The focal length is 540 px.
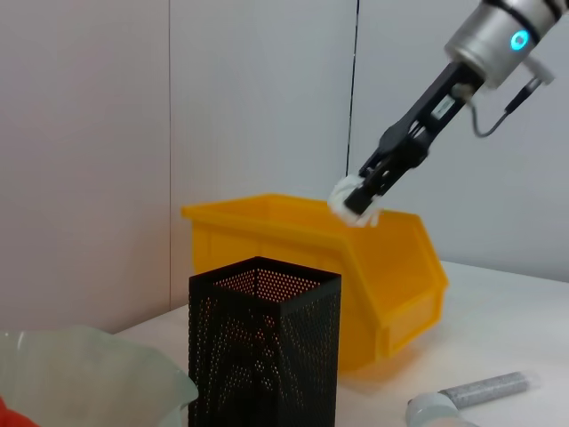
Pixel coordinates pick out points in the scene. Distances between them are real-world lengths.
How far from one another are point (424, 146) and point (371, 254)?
0.155 meters

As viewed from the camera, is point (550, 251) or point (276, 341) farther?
point (550, 251)

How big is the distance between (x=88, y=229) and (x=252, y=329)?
0.805 feet

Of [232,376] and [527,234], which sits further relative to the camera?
[527,234]

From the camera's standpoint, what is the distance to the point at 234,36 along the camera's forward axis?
619 millimetres

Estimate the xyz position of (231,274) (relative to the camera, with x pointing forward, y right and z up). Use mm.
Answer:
(368, -32, -40)

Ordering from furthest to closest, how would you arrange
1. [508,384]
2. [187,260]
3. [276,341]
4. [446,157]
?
[446,157]
[187,260]
[508,384]
[276,341]

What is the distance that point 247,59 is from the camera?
0.643 m

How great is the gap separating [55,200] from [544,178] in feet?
2.025

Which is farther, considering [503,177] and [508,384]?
[503,177]

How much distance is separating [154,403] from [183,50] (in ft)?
1.199

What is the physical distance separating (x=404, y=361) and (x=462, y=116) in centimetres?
43.5

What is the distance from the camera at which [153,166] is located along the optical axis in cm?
54.3

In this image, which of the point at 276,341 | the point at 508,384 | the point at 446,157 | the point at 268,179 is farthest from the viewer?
the point at 446,157

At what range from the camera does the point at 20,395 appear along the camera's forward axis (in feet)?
1.162

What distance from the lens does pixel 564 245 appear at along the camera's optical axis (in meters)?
0.739

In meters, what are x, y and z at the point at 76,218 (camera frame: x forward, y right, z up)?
(0.477, -0.177, -0.002)

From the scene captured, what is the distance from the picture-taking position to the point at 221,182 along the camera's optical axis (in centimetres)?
63.3

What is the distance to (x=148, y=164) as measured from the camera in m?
0.536

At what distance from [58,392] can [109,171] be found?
0.212 metres

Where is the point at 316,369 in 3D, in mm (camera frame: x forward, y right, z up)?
(336, 24, -95)

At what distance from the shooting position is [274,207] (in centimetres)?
59.7

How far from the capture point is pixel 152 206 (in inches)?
21.62
